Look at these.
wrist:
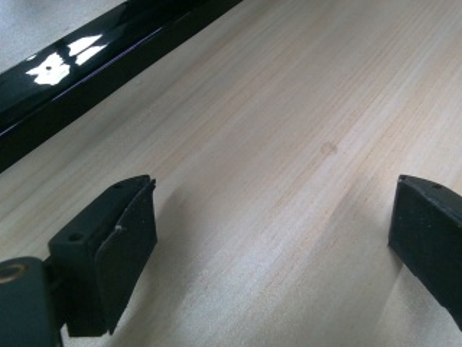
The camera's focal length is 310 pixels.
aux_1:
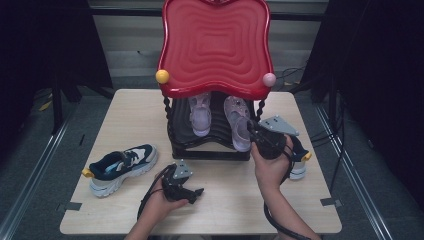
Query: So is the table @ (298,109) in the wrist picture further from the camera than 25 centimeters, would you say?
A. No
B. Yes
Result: A
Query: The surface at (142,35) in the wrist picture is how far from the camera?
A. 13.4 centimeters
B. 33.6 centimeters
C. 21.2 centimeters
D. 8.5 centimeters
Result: A
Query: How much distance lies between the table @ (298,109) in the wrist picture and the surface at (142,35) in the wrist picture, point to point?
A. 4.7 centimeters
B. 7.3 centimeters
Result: B
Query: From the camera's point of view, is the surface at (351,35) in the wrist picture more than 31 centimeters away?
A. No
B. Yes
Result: A
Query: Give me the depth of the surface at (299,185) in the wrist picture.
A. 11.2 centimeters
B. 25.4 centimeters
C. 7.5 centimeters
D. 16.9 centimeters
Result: A
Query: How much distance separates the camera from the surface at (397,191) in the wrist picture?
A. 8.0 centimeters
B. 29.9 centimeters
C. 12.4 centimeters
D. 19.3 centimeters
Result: A
